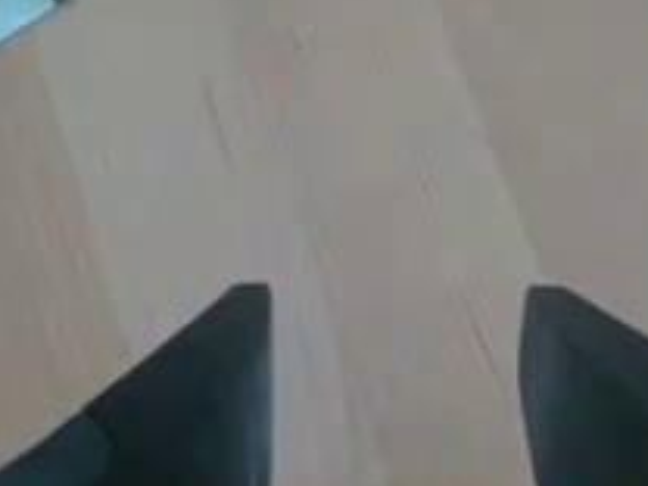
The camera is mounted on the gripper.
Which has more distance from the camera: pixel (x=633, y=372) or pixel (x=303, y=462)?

pixel (x=303, y=462)

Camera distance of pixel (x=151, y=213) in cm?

23.6

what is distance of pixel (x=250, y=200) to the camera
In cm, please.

23.5

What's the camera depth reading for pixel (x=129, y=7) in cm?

24.3

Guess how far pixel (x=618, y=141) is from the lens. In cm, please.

23.3

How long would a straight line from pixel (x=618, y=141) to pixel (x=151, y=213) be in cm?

10.9

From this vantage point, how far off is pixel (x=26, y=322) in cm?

23.4

